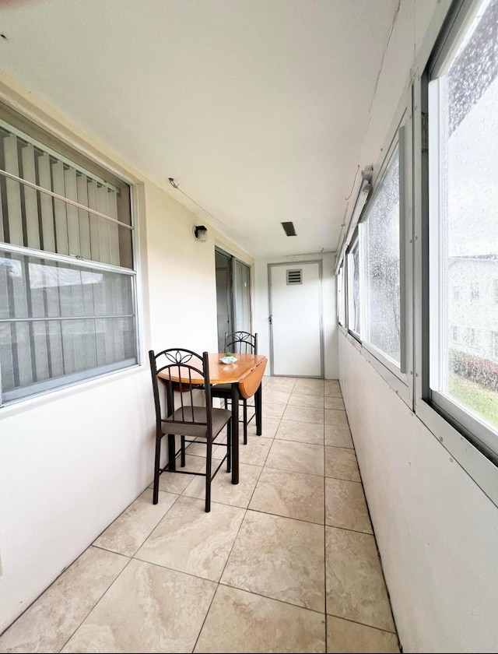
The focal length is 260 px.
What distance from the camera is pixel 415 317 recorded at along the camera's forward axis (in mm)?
834

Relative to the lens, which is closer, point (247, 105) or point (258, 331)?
point (247, 105)

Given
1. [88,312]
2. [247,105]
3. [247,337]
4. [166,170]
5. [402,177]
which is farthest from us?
[247,337]

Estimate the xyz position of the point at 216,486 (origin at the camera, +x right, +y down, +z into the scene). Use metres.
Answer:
(-0.23, 1.14, 1.87)

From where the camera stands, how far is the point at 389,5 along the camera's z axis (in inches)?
36.9

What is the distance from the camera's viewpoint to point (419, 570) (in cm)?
79

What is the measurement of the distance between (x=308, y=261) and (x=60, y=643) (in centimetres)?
488

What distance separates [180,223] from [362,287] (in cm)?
172

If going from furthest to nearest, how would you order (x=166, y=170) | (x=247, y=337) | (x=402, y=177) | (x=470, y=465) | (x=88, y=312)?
(x=247, y=337) → (x=166, y=170) → (x=88, y=312) → (x=402, y=177) → (x=470, y=465)

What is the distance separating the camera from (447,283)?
29.0 inches

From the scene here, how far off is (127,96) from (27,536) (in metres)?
2.10

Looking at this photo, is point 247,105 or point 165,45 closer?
point 165,45

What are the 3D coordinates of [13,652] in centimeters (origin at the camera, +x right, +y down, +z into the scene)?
(-21, 29, 24)

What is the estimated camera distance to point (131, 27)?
984 millimetres

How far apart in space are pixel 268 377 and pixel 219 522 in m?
3.52

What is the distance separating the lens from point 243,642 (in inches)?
10.4

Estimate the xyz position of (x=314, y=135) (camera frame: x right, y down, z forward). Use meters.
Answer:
(0.40, -1.17, 1.61)

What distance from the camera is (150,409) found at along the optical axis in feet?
6.47

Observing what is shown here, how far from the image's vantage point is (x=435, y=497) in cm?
71

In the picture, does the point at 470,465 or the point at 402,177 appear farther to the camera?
the point at 402,177

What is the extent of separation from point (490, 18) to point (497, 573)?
1093mm

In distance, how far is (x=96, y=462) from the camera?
5.00 feet

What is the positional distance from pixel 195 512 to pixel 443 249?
6.06 ft
